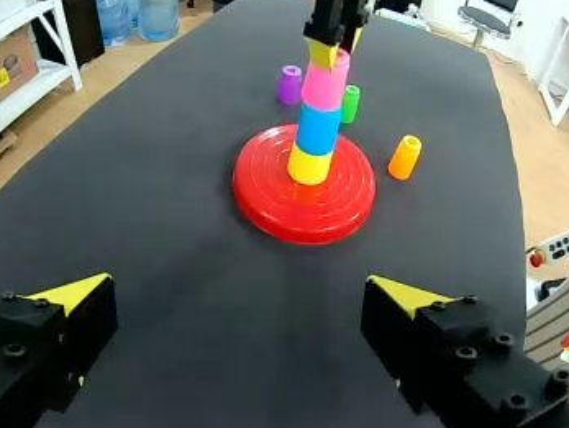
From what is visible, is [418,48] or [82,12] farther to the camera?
[82,12]

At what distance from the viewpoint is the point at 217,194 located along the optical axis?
39.8cm

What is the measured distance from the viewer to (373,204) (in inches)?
16.62

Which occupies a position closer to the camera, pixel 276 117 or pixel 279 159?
pixel 279 159

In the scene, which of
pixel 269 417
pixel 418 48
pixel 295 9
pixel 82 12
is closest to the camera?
pixel 269 417

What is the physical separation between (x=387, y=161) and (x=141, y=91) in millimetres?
396

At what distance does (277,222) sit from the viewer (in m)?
0.366

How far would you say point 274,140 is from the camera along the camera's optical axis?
0.433 meters

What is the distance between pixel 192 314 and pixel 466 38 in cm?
299.3

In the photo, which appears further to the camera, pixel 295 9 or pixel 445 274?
pixel 295 9

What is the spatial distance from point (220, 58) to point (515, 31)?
2872 mm

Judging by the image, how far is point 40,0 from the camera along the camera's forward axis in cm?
104.7

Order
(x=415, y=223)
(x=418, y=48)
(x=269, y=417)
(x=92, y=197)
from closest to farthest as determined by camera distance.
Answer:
(x=269, y=417) → (x=92, y=197) → (x=415, y=223) → (x=418, y=48)

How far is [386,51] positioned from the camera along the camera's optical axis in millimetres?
679

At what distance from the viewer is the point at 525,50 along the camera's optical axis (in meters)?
2.194

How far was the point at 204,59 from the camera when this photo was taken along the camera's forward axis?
22.46 inches

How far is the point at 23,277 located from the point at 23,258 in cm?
2.6

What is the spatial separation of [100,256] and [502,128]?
0.702m

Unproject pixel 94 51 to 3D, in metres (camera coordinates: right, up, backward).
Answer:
(-1.083, 0.907, -1.598)

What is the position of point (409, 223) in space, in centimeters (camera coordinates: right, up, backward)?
(15.4, -1.6, -40.9)

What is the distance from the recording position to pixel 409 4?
2.087 metres

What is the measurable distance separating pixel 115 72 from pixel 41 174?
60.94 inches

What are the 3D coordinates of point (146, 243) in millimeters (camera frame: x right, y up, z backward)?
(-144, -35, -347)
